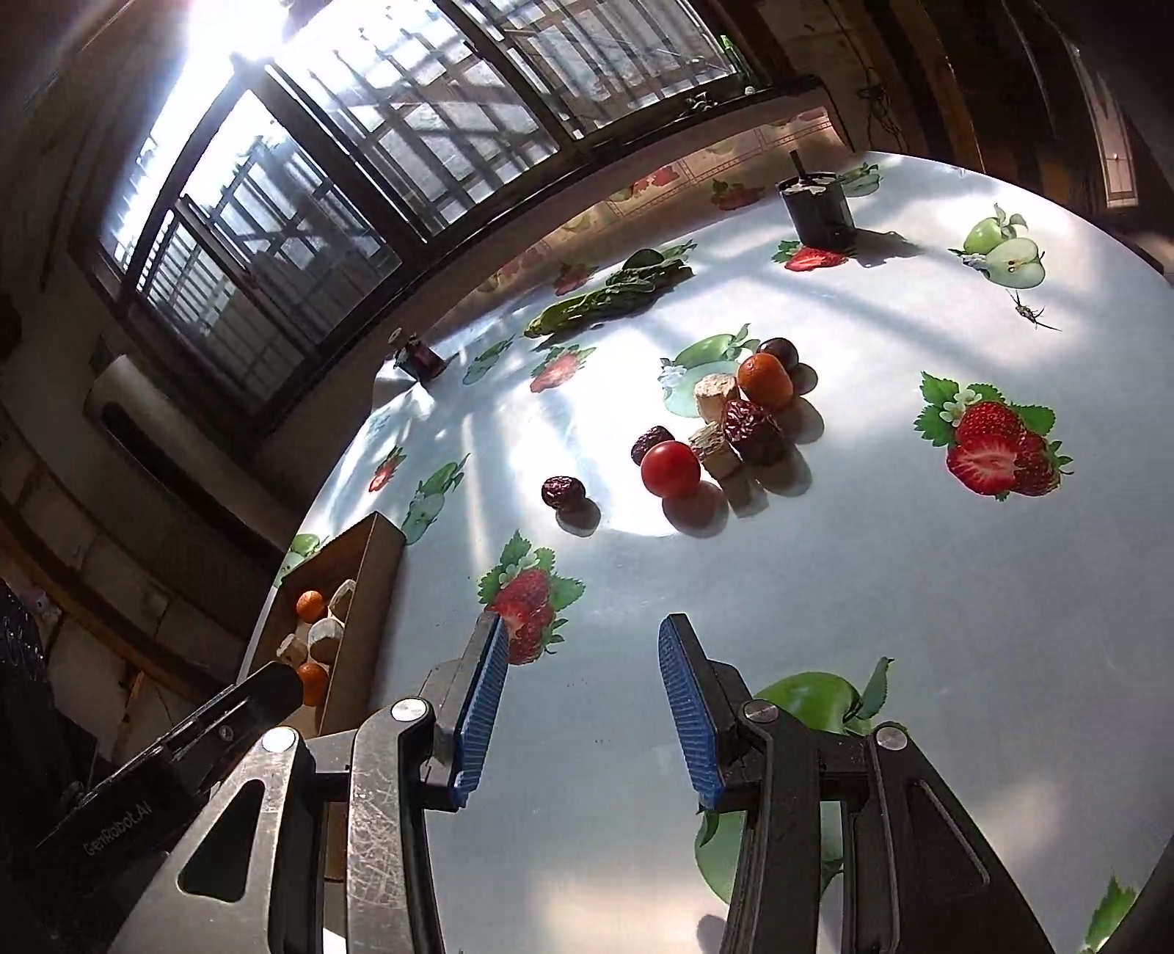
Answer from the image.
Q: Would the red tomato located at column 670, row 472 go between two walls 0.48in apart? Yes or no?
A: No
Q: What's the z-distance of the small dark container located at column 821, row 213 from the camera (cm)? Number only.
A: 28.2
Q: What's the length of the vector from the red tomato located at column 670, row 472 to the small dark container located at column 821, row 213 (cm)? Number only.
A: 28.9
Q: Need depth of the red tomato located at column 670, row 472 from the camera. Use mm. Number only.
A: 218
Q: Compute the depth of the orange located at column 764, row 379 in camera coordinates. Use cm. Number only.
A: 21.7
